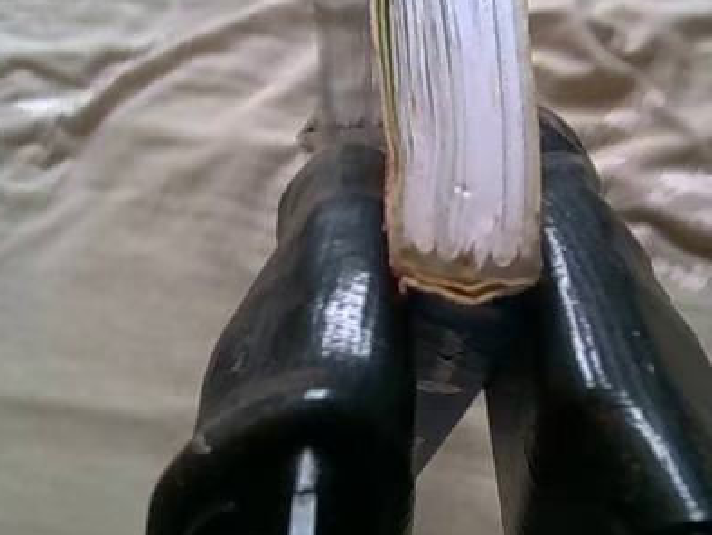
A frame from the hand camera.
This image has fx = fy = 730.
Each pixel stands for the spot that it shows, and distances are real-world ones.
Straight-line distance, the spot at pixel (150, 299) to the spot at pixel (680, 134): 28.6 cm.
Between the spot at pixel (680, 134) and the spot at pixel (463, 33), the one that lies farther from the camera is the spot at pixel (680, 134).
Measured in 3D, the distance from the spot at pixel (121, 89) to the spot at pixel (564, 76) is 26.1 cm.
